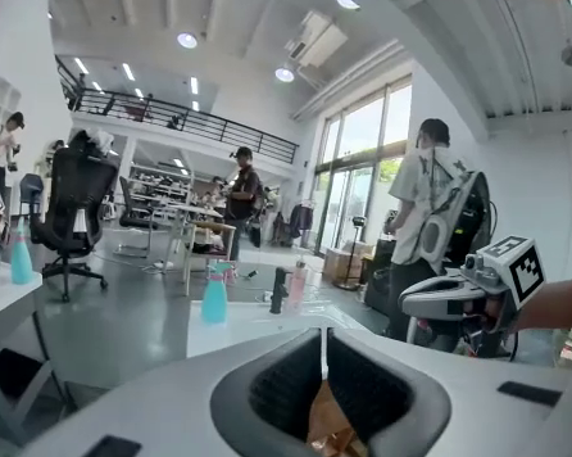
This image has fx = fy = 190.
Measured from the camera, the farther of the spot at (210, 249) and the spot at (237, 66) is the spot at (237, 66).
Between the spot at (294, 145) and the spot at (325, 118), the lens is nearest to the spot at (325, 118).
From the lens, the spot at (317, 89) is about 18.0ft away.
The spot at (308, 226) has a depth from the camera of 19.1ft.
Seen from the camera, the spot at (254, 281) lies at a depth of 8.4ft.
The direct distance between the spot at (325, 118) and the spot at (317, 89) works out to 3.3ft.
Measured point to point, the spot at (308, 226) and the spot at (210, 249) are 13.7ft apart.
